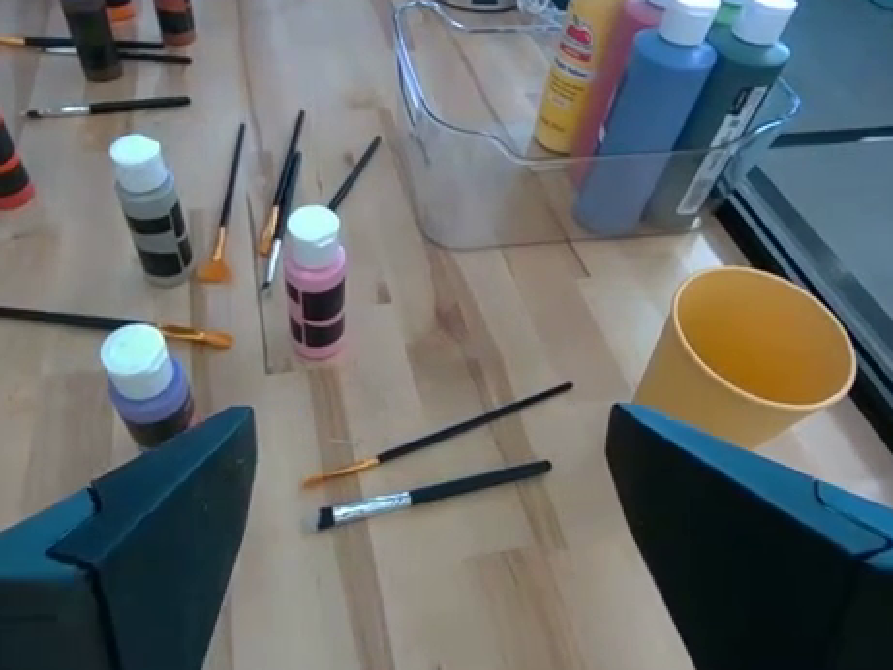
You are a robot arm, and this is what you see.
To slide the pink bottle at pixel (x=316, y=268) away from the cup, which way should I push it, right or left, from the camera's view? Left.
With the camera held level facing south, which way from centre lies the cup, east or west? West.
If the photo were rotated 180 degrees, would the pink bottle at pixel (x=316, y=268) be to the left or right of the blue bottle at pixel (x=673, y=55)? Right.
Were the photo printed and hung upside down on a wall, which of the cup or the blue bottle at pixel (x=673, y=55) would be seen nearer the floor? The blue bottle.
